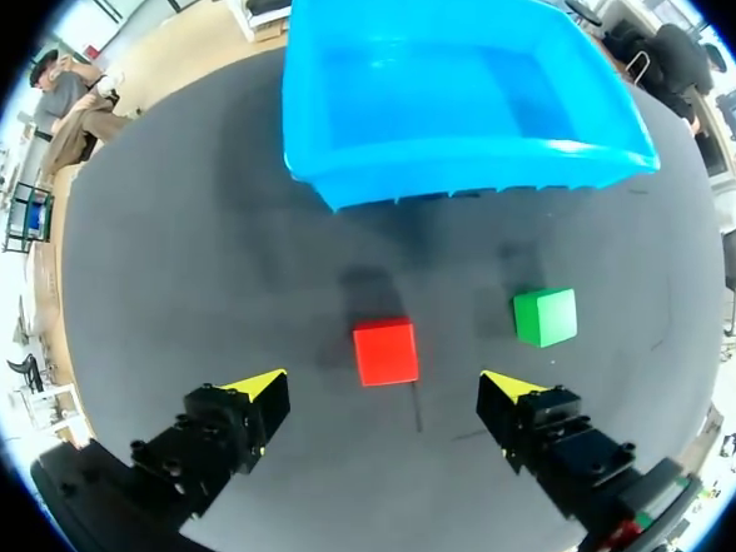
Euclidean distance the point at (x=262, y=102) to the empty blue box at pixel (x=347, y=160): 5.8 in
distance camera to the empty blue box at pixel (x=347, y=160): 3.4 in
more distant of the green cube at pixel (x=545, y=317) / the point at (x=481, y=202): the point at (x=481, y=202)
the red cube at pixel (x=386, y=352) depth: 4.9 in
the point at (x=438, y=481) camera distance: 5.7 in
